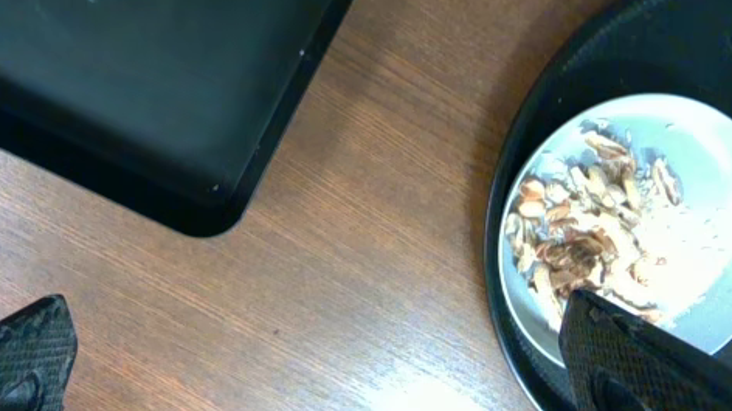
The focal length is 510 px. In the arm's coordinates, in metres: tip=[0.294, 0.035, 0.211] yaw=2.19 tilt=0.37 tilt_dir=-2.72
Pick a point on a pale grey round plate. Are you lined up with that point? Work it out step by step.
Pale grey round plate: pixel (673, 126)
Going straight down, the gripper lands at: (294, 163)
Error right in the picture ≈ 0.243 m
Error up in the picture ≈ 0.024 m
Picture right, in the arm's axes = (cos(yaw), sin(yaw)) = (cos(2.19), sin(2.19)) = (-0.580, 0.814)
Picture up, in the arm's axes = (-sin(yaw), cos(yaw)) = (-0.814, -0.580)
Move = error right * picture right + error up * picture up = 0.243 * (-0.580, 0.814) + 0.024 * (-0.814, -0.580) = (-0.160, 0.184) m
Goal = tip + move = (0.294, 0.035) + (-0.160, 0.184) = (0.134, 0.219) m
Distance to move = sqrt((-0.160)^2 + 0.184^2) = 0.244 m
Lined up (within 0.02 m)? 0.244 >= 0.02, so no
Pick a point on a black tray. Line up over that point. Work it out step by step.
Black tray: pixel (704, 37)
Going straight down, the gripper lands at: (294, 163)
Error right in the picture ≈ 0.267 m
Error up in the picture ≈ 0.082 m
Picture right, in the arm's axes = (cos(yaw), sin(yaw)) = (cos(2.19), sin(2.19)) = (-0.580, 0.814)
Picture up, in the arm's axes = (-sin(yaw), cos(yaw)) = (-0.814, -0.580)
Move = error right * picture right + error up * picture up = 0.267 * (-0.580, 0.814) + 0.082 * (-0.814, -0.580) = (-0.222, 0.170) m
Goal = tip + move = (0.294, 0.035) + (-0.222, 0.170) = (0.072, 0.205) m
Distance to move = sqrt((-0.222)^2 + 0.170^2) = 0.280 m
Already lined up (within 0.02 m)? 0.280 >= 0.02, so no
